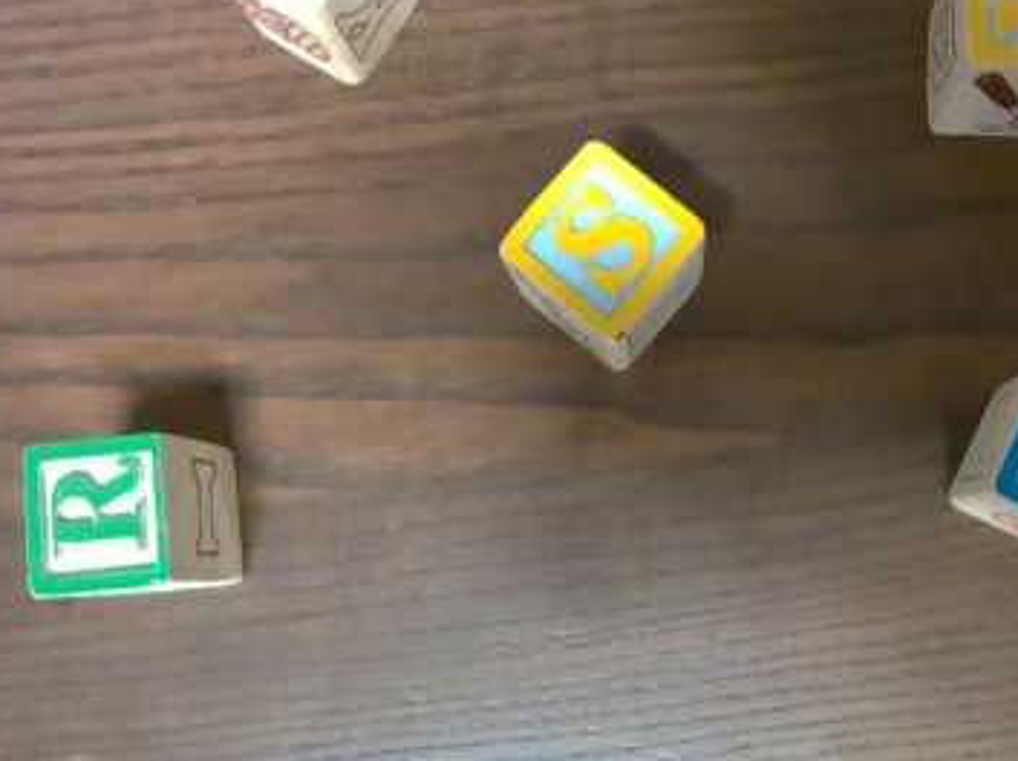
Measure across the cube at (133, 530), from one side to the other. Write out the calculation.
Physical span ≈ 3.0 cm
Edge pixels: (128, 436), (137, 591)
Apparent span = √((137 - 128)² + (591 - 436)²) = 155 px
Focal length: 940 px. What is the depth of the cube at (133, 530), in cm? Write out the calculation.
Depth = focal length × physical span / apparent span = 940 × 3.0 / 155 = 18.2 cm
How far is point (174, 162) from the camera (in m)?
0.22
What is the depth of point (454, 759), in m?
0.20
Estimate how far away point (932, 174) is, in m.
0.21
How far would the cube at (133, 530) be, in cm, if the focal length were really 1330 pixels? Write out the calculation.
Depth = focal length × physical span / apparent span = 1330 × 3.0 / 155 = 25.7 cm
